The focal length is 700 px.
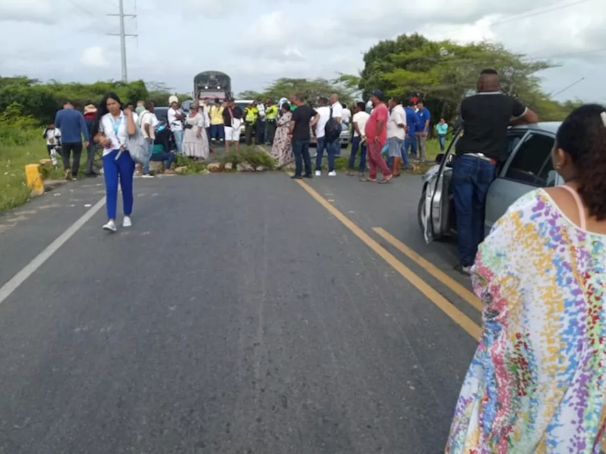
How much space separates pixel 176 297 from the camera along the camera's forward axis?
6.10 m

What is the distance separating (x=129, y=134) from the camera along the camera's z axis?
29.8ft

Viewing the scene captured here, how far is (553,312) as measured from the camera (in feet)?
7.75

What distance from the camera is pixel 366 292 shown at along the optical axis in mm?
6242

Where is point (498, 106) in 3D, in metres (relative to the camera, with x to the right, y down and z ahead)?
(1.78, -1.10, 6.43)

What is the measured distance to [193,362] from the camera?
15.2 ft

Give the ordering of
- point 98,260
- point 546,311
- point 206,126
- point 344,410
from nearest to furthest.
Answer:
point 546,311, point 344,410, point 98,260, point 206,126

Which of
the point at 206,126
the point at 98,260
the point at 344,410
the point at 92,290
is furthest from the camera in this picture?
the point at 206,126

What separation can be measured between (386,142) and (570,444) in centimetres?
1237

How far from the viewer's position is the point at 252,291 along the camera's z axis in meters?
6.27

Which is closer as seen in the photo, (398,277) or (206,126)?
(398,277)

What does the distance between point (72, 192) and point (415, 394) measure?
11.0 metres

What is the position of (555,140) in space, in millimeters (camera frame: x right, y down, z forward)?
(906, -309, 2529)

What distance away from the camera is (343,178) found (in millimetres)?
15483

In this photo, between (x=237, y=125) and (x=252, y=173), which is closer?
(x=252, y=173)

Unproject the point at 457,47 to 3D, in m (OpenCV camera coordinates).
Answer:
(8.19, -9.53, 37.40)

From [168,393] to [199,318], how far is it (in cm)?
139

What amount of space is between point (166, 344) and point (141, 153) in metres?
4.86

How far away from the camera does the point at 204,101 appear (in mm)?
29631

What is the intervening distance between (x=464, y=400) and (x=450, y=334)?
2435 mm

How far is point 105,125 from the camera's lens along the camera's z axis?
9078 millimetres

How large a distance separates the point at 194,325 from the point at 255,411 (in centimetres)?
156

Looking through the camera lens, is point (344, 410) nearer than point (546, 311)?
No
